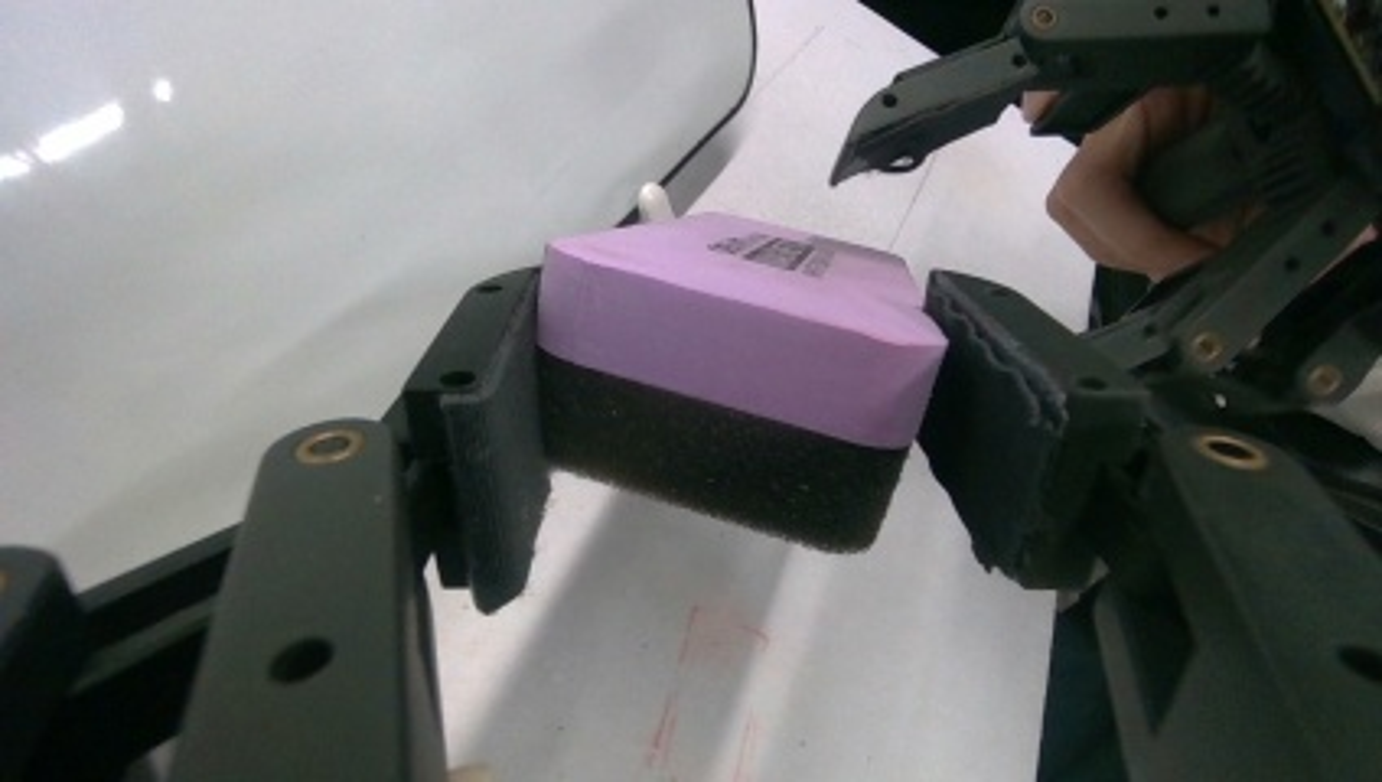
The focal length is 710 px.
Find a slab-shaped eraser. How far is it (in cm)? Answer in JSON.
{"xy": [754, 317], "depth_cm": 8.5}
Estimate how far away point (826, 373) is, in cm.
8.5
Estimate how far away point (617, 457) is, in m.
0.096
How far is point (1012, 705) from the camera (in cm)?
21.8
